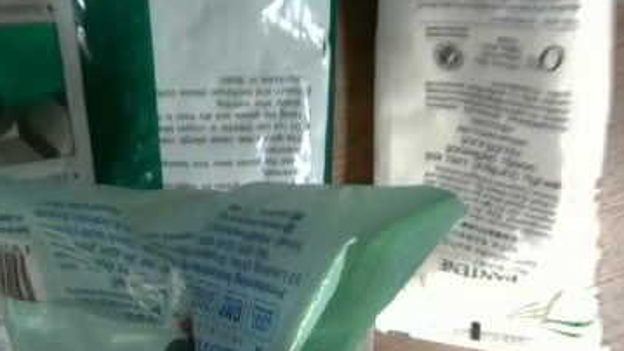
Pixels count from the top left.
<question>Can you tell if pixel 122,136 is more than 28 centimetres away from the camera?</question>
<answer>No</answer>
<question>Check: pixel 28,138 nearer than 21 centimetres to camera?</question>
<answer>Yes</answer>
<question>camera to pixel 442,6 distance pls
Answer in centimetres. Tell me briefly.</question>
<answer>The estimated depth of pixel 442,6 from the camera is 14.5 centimetres.</answer>
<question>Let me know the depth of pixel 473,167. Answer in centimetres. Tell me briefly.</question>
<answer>The z-distance from the camera to pixel 473,167 is 16.2 centimetres.</answer>
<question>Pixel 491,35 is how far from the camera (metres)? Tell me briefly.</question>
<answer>The camera sees pixel 491,35 at a depth of 0.142 metres.</answer>
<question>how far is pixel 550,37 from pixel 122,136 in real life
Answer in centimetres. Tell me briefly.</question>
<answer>The direct distance between pixel 122,136 and pixel 550,37 works out to 11.2 centimetres.</answer>
